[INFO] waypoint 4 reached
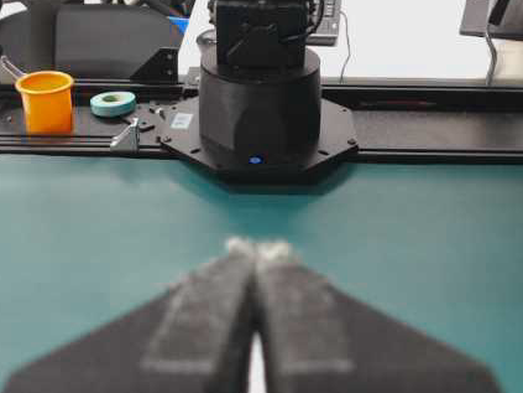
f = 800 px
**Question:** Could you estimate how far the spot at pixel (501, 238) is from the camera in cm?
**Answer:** 60.0

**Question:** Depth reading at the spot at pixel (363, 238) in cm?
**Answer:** 59.7

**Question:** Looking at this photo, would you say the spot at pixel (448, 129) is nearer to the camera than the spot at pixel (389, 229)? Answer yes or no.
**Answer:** no

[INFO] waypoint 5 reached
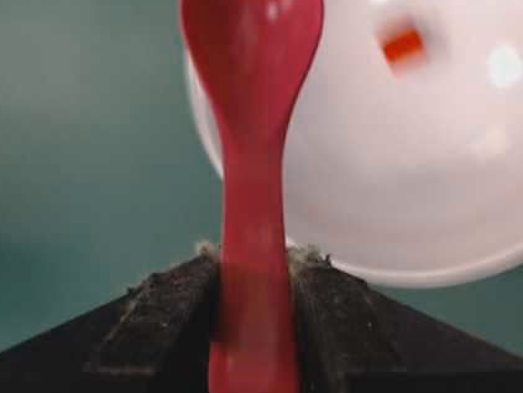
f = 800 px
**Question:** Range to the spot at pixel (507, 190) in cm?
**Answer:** 30.1

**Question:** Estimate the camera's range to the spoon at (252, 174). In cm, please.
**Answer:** 16.7

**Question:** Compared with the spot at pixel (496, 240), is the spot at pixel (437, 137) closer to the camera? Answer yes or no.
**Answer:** no

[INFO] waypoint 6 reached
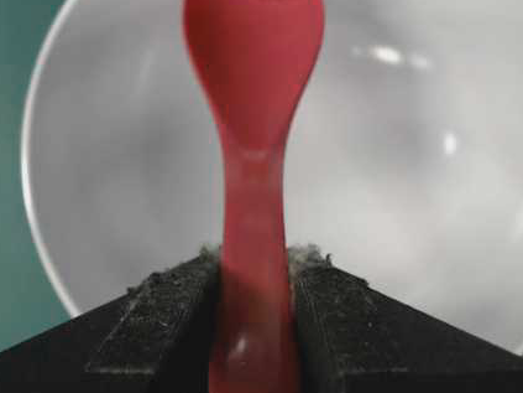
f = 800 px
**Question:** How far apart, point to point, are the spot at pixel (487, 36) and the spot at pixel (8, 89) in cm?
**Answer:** 17.3

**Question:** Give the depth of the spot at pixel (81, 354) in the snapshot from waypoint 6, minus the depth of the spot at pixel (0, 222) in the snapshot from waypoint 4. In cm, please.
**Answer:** -51.9

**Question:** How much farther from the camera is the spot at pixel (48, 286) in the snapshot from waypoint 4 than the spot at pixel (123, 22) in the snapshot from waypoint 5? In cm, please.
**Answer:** 15.1

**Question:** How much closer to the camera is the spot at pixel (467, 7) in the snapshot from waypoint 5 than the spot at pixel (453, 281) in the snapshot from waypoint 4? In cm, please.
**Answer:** 22.3

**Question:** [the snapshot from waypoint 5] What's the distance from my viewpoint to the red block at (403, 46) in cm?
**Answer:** 33.2

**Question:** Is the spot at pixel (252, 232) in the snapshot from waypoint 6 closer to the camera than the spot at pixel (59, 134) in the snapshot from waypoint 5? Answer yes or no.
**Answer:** yes

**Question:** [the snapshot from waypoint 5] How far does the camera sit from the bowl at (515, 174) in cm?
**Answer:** 30.4

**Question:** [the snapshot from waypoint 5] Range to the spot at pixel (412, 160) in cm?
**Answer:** 33.0

